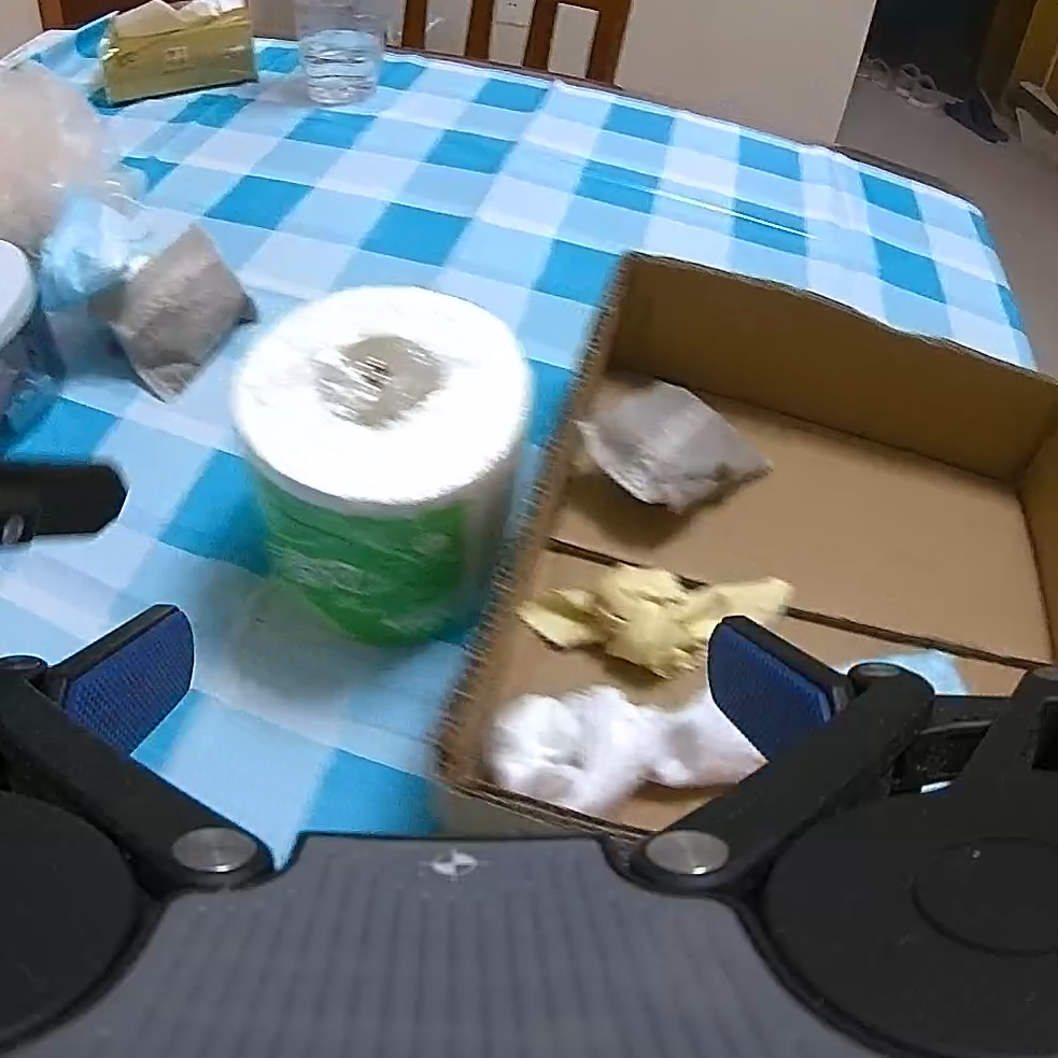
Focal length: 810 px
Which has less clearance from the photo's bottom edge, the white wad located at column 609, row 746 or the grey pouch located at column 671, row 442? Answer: The white wad.
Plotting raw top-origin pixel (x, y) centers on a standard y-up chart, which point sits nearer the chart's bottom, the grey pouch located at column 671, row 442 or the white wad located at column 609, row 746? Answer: The grey pouch.
